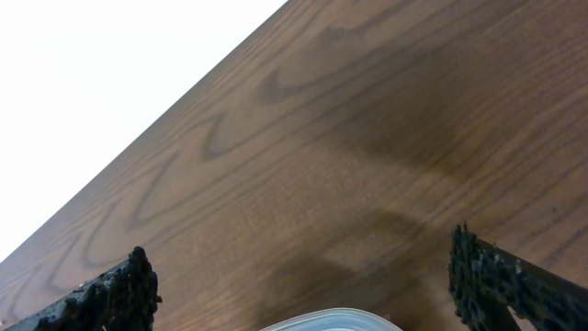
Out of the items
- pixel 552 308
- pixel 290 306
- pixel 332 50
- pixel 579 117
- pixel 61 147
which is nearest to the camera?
pixel 552 308

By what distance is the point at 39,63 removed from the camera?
0.859 ft

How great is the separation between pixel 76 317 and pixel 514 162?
0.734 feet

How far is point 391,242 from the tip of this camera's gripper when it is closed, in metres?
0.136

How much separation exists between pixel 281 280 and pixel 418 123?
0.536 feet

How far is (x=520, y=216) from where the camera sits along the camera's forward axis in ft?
0.580

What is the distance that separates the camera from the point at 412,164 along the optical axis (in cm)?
21.4

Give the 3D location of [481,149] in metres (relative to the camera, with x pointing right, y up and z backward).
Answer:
(0.125, 0.009, -0.194)

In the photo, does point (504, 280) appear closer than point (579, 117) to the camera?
Yes

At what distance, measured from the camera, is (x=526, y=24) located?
19.8cm

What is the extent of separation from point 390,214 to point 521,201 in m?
0.077

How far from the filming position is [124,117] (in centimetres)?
35.2

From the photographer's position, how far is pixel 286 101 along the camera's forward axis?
11.19 inches

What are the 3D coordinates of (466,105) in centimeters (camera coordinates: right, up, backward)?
(12.1, 4.1, -20.5)

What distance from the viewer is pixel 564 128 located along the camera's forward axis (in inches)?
6.92

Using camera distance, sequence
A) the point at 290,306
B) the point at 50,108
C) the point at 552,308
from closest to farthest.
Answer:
the point at 552,308, the point at 290,306, the point at 50,108

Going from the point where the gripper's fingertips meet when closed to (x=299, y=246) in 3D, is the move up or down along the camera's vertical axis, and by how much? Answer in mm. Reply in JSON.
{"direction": "down", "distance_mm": 33}

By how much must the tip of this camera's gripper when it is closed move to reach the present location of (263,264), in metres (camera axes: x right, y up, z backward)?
(-0.024, -0.052, -0.162)

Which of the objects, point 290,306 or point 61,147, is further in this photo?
point 61,147

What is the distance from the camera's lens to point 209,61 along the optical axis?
333 millimetres

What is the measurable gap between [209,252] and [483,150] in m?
0.245

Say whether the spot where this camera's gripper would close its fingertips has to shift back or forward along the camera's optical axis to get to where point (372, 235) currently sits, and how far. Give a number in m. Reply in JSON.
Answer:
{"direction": "forward", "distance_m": 0.122}

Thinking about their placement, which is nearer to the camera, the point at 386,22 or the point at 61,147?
the point at 386,22

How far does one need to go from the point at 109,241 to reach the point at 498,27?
45.3cm

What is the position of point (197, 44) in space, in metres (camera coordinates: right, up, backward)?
(-0.097, 0.124, -0.308)

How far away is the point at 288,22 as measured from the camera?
0.305 metres

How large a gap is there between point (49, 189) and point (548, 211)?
0.539m
